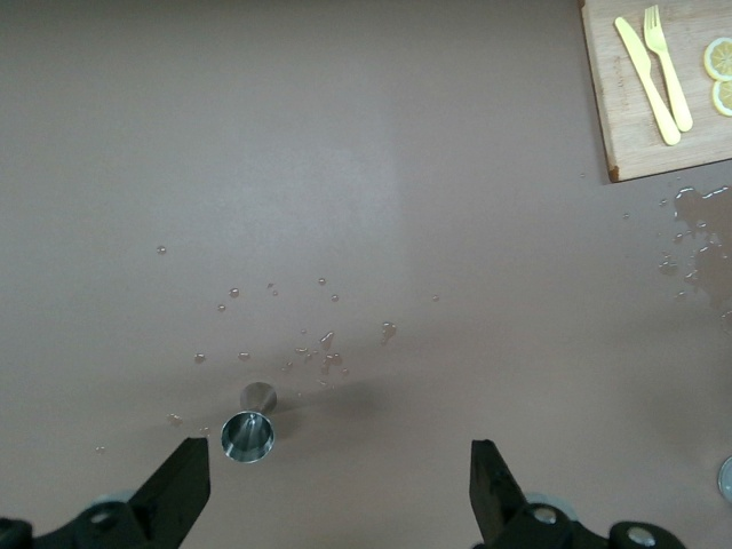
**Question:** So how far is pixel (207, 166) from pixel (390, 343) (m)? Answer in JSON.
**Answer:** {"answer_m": 0.29}

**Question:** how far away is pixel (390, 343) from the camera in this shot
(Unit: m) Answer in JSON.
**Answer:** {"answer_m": 0.54}

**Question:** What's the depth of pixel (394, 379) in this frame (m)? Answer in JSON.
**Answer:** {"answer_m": 0.54}

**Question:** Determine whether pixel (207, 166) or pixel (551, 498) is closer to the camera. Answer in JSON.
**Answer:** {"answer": "pixel (207, 166)"}

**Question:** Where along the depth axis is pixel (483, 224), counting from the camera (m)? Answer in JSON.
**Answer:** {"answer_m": 0.55}

